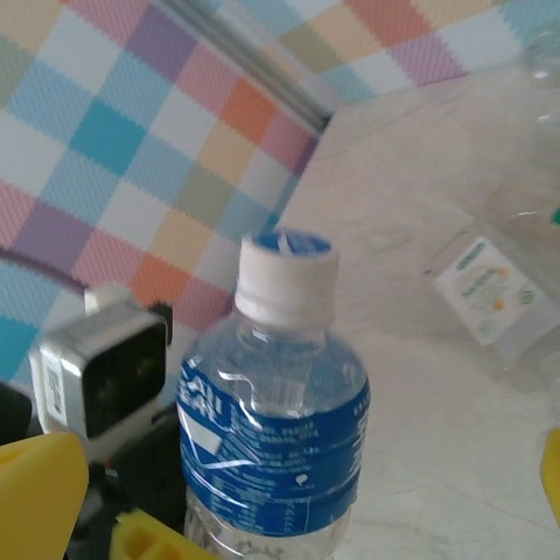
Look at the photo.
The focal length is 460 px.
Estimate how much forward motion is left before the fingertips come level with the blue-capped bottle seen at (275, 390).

38 millimetres

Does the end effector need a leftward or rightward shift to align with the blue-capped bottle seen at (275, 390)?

Left

